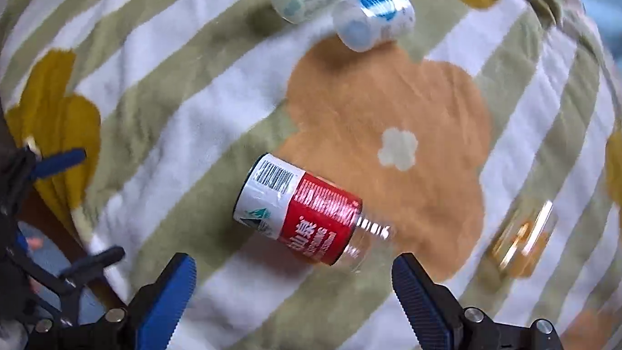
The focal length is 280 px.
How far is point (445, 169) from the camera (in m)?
0.26
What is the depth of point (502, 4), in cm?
28.2
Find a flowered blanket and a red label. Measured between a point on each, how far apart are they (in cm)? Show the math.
Flowered blanket: pixel (138, 42), depth ≈ 26.8 cm
Red label: pixel (322, 213), depth ≈ 19.3 cm
Difference in the image plane ≈ 27.8 cm
Depth difference = 26.8 - 19.3 = 7.5 cm
Total distance = √(difference in the image plane² + depth difference²) = √(27.8² + 7.5²) = 28.8 cm
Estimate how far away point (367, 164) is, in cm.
26.1
